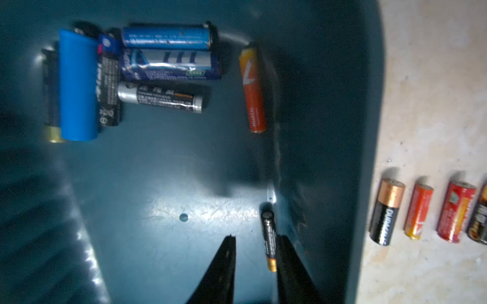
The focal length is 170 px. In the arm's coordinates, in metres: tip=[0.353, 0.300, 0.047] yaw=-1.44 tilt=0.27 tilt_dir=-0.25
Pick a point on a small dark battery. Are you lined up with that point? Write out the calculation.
Small dark battery: at (391, 191)
Where the gripper would land: (250, 214)
Error right in the image ≈ 0.103 m
Error up in the image ≈ 0.016 m
Image right, in the arm's axes = (cos(yaw), sin(yaw)) = (cos(-1.44), sin(-1.44)) = (0.130, -0.991)
Image up, in the arm's axes = (-sin(yaw), cos(yaw)) = (0.991, 0.130)
Move = error right · image right + error up · image up = 0.103 · (0.130, -0.991) + 0.016 · (0.991, 0.130) = (0.029, -0.100) m
New position = tip + move = (0.353, 0.300) + (0.029, -0.100) = (0.382, 0.200) m
Length of the move = √(0.029² + (-0.100)²) = 0.104 m
Lined up (within 0.02 m)? 0.104 ≥ 0.02, so no
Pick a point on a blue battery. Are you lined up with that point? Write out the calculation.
Blue battery: at (190, 37)
Where the gripper would land: (250, 214)
Error right in the image ≈ -0.034 m
Error up in the image ≈ 0.103 m
Image right, in the arm's axes = (cos(yaw), sin(yaw)) = (cos(-1.44), sin(-1.44)) = (0.130, -0.991)
Image up, in the arm's axes = (-sin(yaw), cos(yaw)) = (0.991, 0.130)
Move = error right · image right + error up · image up = -0.034 · (0.130, -0.991) + 0.103 · (0.991, 0.130) = (0.098, 0.047) m
New position = tip + move = (0.353, 0.300) + (0.098, 0.047) = (0.451, 0.347) m
Length of the move = √(0.098² + 0.047²) = 0.109 m
Lined up (within 0.02 m)? 0.109 ≥ 0.02, so no
